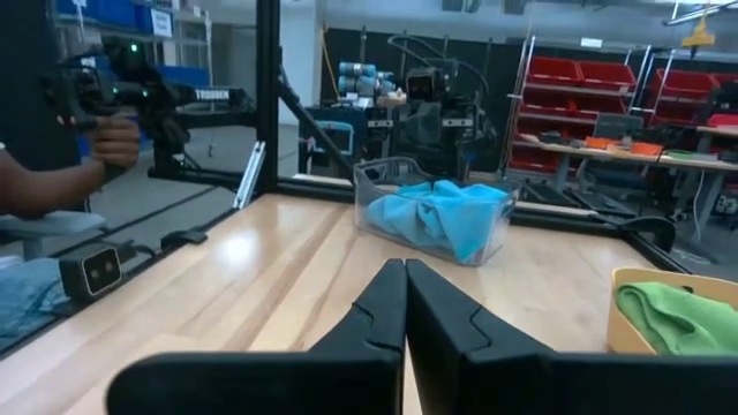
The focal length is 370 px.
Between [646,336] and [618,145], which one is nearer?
[646,336]

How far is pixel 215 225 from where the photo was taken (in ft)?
1.981

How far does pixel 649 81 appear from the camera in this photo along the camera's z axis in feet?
11.964

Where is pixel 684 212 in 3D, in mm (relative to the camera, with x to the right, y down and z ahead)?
(2892, 38, 3420)

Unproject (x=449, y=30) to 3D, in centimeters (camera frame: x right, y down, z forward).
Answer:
(78.5, -181.7, 378.7)

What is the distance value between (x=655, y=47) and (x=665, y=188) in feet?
4.552

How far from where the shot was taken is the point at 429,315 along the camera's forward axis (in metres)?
0.075

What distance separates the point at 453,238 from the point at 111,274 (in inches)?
16.64

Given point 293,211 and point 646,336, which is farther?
point 293,211

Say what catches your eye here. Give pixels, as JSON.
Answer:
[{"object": "clear bin", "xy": [371, 196]}]

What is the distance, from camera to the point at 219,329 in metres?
0.363

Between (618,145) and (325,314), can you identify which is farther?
(618,145)

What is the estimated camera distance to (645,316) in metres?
0.334

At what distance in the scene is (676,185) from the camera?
3.573m

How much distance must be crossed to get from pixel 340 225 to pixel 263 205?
0.169 meters

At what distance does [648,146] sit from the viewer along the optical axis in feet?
8.908

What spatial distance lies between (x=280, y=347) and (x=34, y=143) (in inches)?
104.19

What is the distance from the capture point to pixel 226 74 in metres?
4.189
